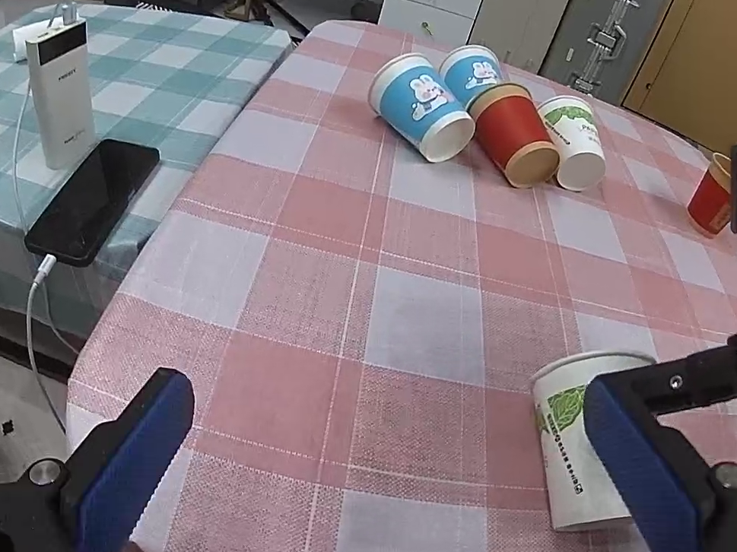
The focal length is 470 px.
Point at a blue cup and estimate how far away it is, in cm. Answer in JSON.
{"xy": [409, 95], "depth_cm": 40.5}
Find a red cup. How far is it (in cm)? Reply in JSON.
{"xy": [511, 129], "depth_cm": 41.6}
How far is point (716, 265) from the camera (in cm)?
44.9
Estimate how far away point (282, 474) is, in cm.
20.3
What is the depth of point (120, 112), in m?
0.52
